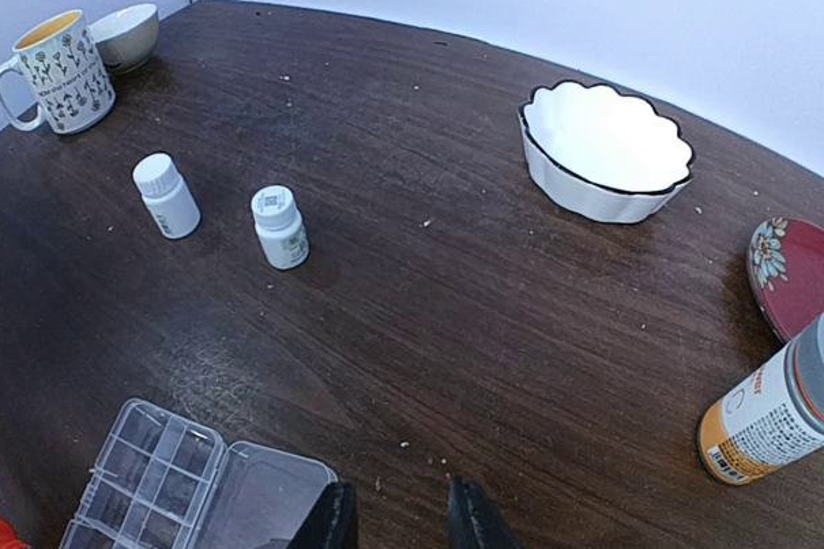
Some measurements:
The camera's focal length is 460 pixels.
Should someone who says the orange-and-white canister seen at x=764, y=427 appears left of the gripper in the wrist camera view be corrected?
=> yes
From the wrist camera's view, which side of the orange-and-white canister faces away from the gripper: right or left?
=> right
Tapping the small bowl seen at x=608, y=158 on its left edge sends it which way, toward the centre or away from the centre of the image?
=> away from the centre
